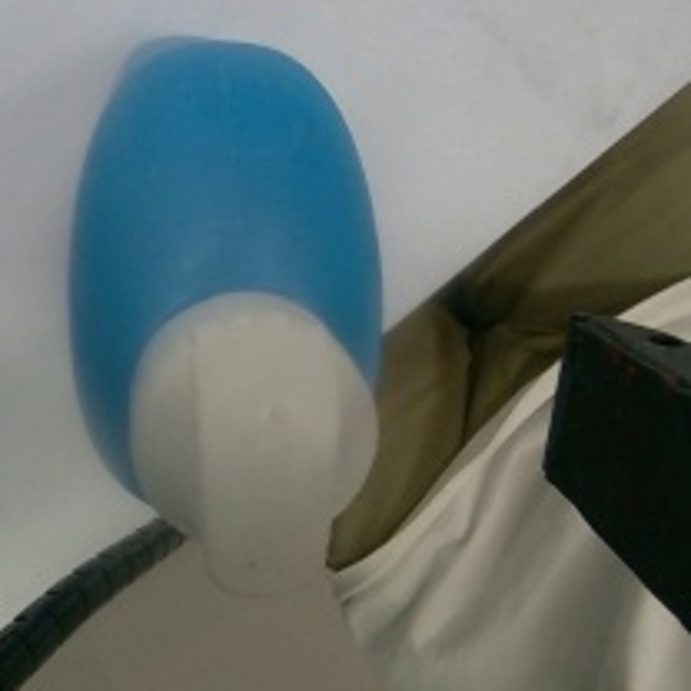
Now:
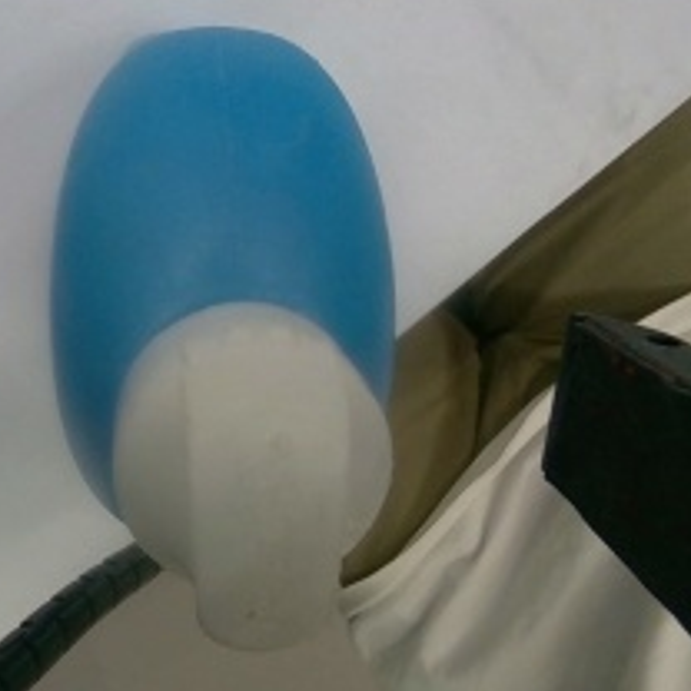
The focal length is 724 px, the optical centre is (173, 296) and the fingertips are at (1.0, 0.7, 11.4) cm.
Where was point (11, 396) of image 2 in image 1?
[26, 381]
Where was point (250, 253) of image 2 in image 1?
[251, 247]
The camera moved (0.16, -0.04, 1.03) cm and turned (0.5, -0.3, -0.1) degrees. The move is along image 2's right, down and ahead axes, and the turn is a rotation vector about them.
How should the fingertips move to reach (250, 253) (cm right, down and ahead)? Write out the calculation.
Match in image 1: (251, 247)
Lens distortion: small
Without the rotation = (251, 247) rotated by (-0.5, 0.3, 0.1) degrees = (255, 253)
Disparity in x = 255 - 250 = 5 px, too small to triangulate
Depth by eye ≈ 12.2 cm
Right of the camera = (x - centre x) × depth / focal length = (250 - 173) × 12.2 / 724 = 1.3 cm
Down from the camera = (y - centre y) × depth / focal length = (253 - 296) × 12.2 / 724 = -0.7 cm
Offset = (right, down, depth) - fingertips = (1.3, -0.7, 12.2) - (1.0, 0.7, 11.4) = (0.3, -1.4, 0.8) cm
Between the fingers? maybe
